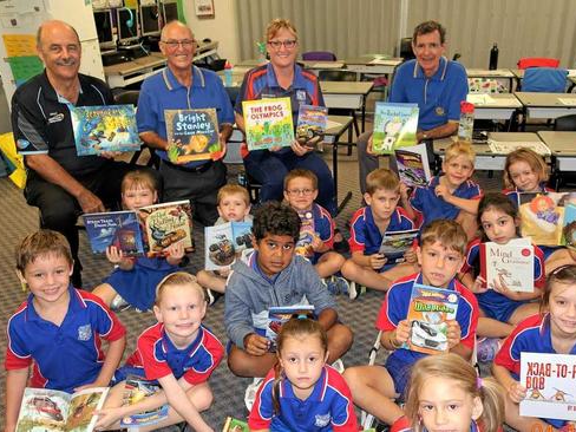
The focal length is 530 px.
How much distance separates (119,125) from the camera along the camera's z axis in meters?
3.88

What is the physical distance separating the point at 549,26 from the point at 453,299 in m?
7.78

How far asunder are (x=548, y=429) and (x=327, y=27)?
8.01 meters

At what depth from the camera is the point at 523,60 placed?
7077mm

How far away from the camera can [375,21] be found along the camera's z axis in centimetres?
889

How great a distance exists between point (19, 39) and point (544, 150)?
17.4 feet

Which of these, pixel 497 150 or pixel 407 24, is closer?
pixel 497 150

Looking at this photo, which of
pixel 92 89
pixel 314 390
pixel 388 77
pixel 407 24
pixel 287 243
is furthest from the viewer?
pixel 407 24

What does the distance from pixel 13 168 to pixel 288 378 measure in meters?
5.68

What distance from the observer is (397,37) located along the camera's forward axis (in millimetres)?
8924

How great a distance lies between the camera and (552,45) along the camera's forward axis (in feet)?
27.3

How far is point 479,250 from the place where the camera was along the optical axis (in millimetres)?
2994

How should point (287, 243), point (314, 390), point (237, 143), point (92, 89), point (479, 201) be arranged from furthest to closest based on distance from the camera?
point (237, 143) > point (92, 89) > point (479, 201) > point (287, 243) > point (314, 390)

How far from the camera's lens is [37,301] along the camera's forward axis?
2.38 metres

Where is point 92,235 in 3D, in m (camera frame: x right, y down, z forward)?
(-1.18, 0.12, 3.26)

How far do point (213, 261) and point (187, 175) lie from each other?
1028 mm

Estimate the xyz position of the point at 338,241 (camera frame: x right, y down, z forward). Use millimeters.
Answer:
(385, 194, 4028)

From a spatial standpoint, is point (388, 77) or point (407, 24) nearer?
point (388, 77)

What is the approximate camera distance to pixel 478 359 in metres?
2.90

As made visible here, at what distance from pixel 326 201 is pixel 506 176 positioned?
4.77ft

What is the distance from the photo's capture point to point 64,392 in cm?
236

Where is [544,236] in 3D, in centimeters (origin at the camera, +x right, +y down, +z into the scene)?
(151, 12, 304)

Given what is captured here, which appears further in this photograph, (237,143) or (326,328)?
(237,143)
